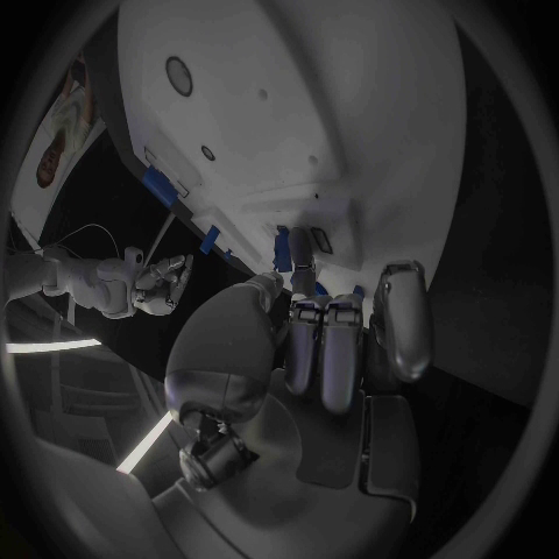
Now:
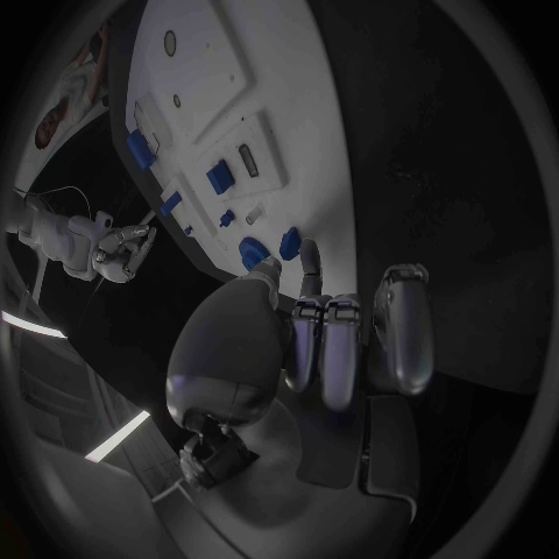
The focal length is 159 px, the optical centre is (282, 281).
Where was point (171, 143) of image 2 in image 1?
[201, 182]
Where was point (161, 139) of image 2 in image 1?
[189, 184]
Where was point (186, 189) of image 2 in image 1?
[225, 223]
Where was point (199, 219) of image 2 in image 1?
[241, 249]
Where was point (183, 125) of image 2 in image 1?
[220, 178]
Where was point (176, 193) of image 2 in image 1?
[213, 228]
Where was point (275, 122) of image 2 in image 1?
[362, 216]
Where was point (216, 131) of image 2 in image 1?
[269, 190]
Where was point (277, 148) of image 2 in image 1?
[358, 236]
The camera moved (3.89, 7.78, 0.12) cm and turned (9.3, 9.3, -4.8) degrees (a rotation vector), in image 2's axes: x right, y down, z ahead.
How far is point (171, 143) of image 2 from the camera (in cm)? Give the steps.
In image 1: (201, 182)
Lens distortion: too large to triangulate
Estimated depth: about 16.1 cm
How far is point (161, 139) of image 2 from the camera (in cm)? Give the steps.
In image 1: (189, 184)
Lens distortion: too large to triangulate
Estimated depth: about 14.0 cm
